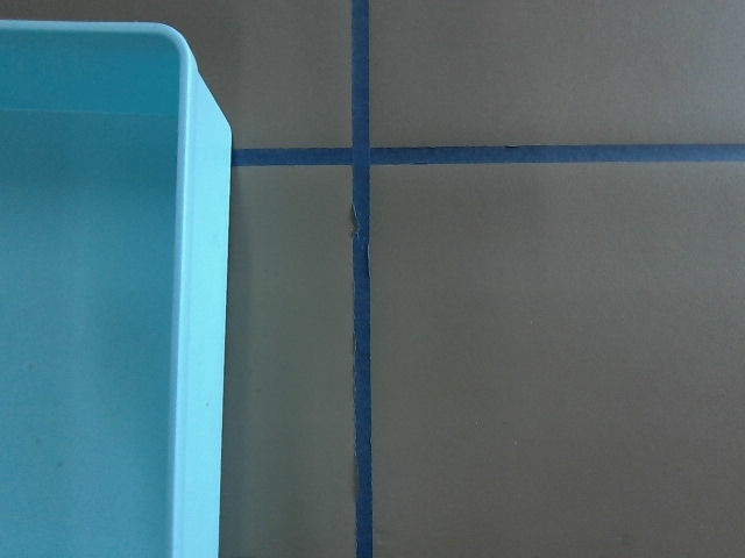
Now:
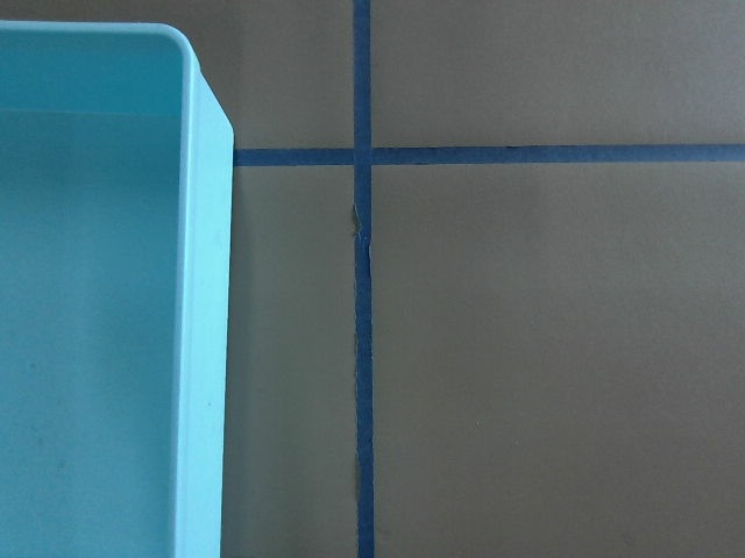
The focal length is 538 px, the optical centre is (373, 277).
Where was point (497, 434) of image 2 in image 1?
[496, 434]
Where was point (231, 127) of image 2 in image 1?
[229, 127]
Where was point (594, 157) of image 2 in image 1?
[593, 157]
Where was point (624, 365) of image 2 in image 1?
[623, 366]
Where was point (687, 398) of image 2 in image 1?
[686, 398]
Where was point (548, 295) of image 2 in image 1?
[547, 296]
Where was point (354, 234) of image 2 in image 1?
[352, 234]
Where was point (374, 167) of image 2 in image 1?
[372, 167]
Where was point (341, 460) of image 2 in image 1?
[340, 461]
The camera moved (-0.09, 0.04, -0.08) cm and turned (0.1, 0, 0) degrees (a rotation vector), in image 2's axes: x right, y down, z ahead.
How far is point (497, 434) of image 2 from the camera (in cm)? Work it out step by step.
Match in image 1: (496, 434)
Lens distortion: small
Without the rotation = (496, 434) rotated by (-0.1, 0, 0) degrees = (496, 435)
Parallax in x = 496 − 497 = -1 px, too small to triangulate
Depth ≈ 32.7 cm
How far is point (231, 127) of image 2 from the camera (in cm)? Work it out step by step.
Match in image 1: (229, 127)
Lens distortion: small
Without the rotation = (229, 127) rotated by (-0.1, 0, 0) degrees = (229, 128)
Parallax in x = 229 − 231 = -2 px, too small to triangulate
Depth ≈ 31.4 cm
